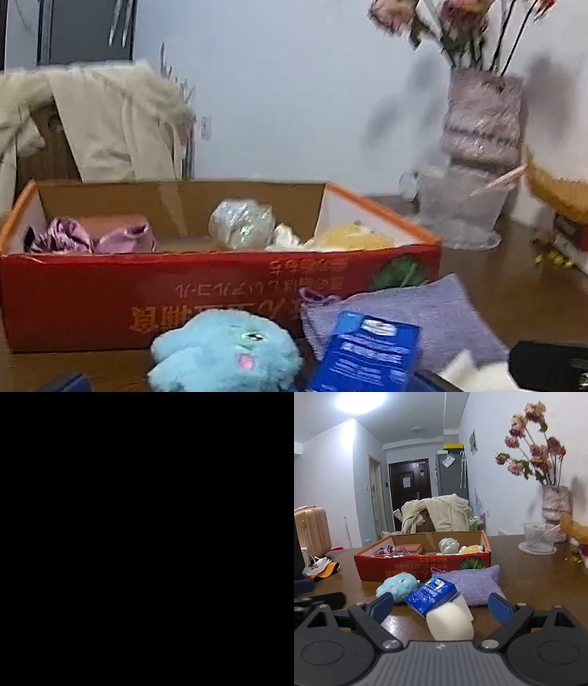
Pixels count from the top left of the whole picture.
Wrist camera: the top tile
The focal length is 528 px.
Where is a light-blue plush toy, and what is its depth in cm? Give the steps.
Location: (225, 364)
Endpoints: (147, 378), (297, 347)
Apparent span = sqrt((297 - 147)**2 + (378 - 347)**2) = 153 px
Physical span ~ 8.9 cm
Distance from the camera = focal length * physical span / apparent span = 528 * 8.9 / 153 = 30.7 cm
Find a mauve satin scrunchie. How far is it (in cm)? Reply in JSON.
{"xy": [70, 235], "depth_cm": 44.1}
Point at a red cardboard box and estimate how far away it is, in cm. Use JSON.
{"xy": [211, 299], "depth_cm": 35.4}
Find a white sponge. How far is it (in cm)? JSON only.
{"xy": [481, 377], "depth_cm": 25.2}
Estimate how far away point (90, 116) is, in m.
1.139
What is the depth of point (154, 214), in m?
0.554
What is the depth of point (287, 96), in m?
1.493
